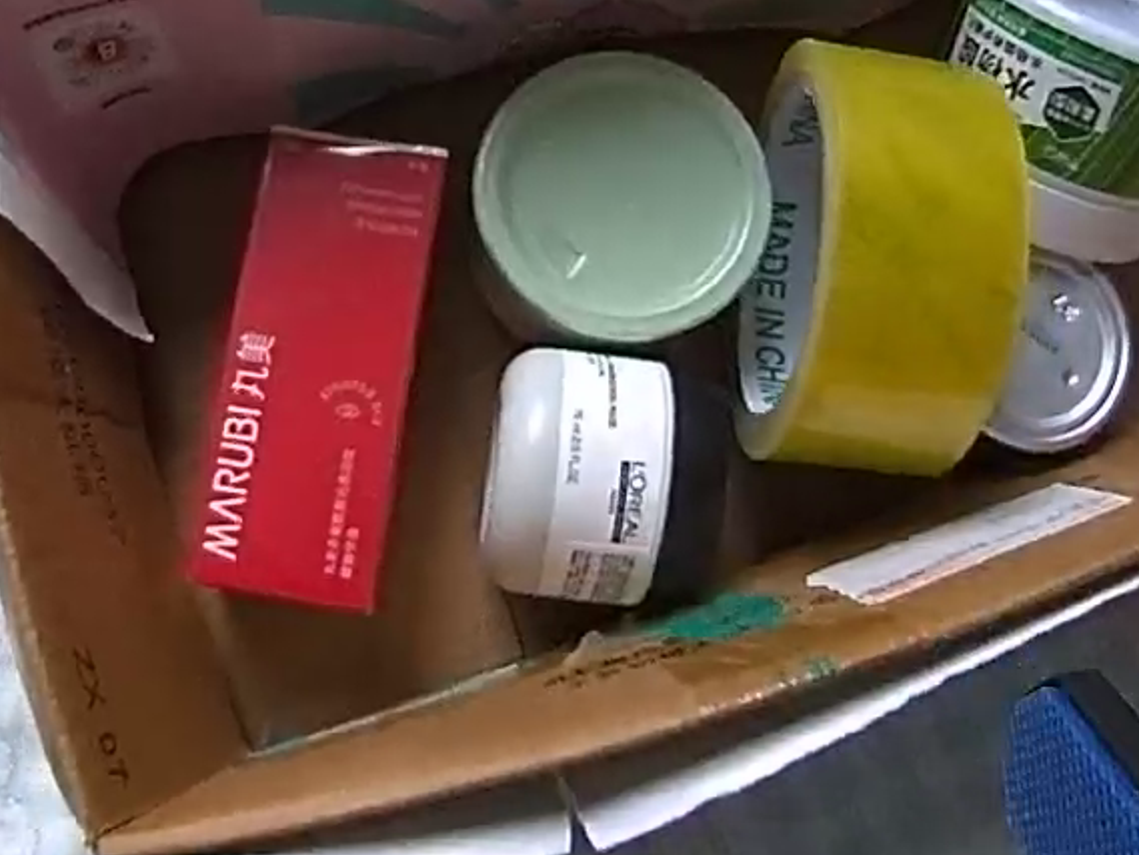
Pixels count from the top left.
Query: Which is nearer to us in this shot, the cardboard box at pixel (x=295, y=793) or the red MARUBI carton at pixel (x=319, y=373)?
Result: The cardboard box
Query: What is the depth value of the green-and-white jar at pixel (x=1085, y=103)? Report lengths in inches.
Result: 9.9 in
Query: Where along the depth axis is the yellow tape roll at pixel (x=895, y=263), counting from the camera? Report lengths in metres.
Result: 0.225 m
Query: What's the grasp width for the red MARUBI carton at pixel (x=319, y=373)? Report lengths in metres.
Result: 0.042 m
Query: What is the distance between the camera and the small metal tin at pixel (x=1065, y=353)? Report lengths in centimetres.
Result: 27.3 cm
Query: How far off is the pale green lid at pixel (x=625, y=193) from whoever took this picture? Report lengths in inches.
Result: 10.9 in
